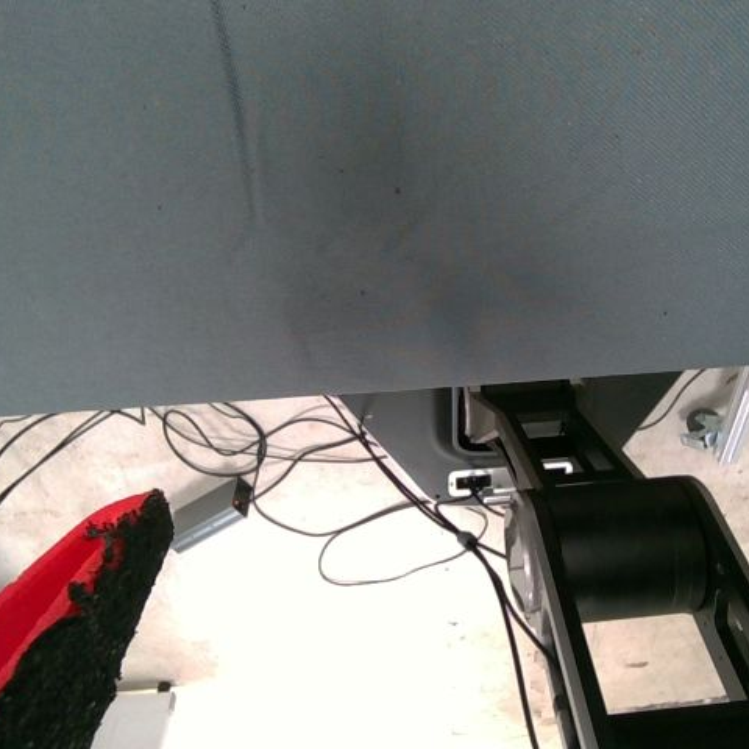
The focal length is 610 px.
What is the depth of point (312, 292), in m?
0.208
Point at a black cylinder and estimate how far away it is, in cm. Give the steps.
Position in the image: (629, 534)
Edge pixels: (562, 555), (702, 542)
Size in pixels = √((702 - 562)² + (555 - 542)²) = 141 px
True size ≈ 11.8 cm
Distance = focal length · true size / size in pixels = 610 · 11.8 / 141 = 51.0 cm
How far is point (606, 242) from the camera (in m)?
0.208
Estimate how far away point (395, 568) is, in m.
1.577
